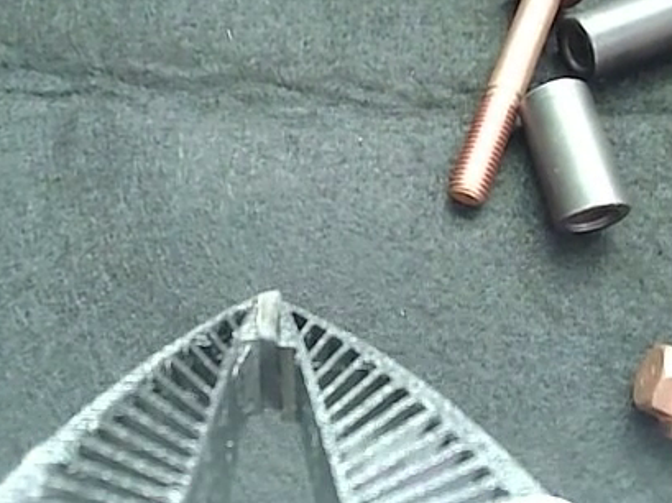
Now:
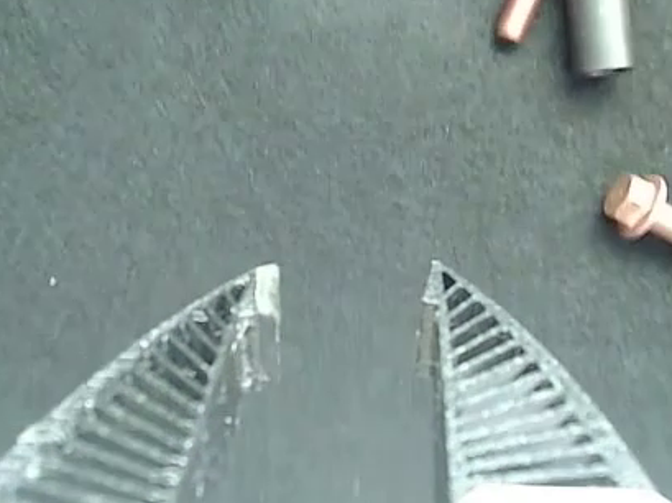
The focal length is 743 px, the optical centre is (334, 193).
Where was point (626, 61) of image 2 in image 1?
[615, 197]
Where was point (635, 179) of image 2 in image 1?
[668, 351]
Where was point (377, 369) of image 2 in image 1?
out of view
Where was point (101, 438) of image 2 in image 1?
on the gripper
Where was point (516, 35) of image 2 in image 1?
[475, 190]
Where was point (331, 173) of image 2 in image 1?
hidden
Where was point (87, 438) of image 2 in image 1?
on the gripper
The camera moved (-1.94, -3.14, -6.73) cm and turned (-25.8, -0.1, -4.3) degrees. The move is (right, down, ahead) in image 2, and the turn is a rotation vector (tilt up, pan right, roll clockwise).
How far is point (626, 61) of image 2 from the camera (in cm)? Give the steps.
Same point in image 1: (615, 197)
Lens distortion: small
Without the rotation = (615, 197) rotated by (25.8, 0.1, 4.3) degrees = (657, -136)
Disparity in y = -136 - 61 = -197 px
Pixels from centre = -136 - 193 = -329 px
Depth = (focal length * move down - pixels from centre * move ahead) / disparity = (743 * (-3.14) - (-329) * (-6.73)) / (-197) = (-2333.02 - 2214.17) / (-197) = -4547.19 / (-197) = 23.1 cm
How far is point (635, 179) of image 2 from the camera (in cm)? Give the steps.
Same point in image 1: (668, 351)
Lens distortion: small
Without the rotation = (668, 351) rotated by (25.8, 0.1, 4.3) degrees = (669, 36)
Disparity in y = 36 - 179 = -143 px
Pixels from centre = 36 - 193 = -157 px
Depth = (focal length * move down - pixels from centre * move ahead) / disparity = (743 * (-3.14) - (-157) * (-6.73)) / (-143) = (-2333.02 - 1056.61) / (-143) = -3389.63 / (-143) = 23.7 cm
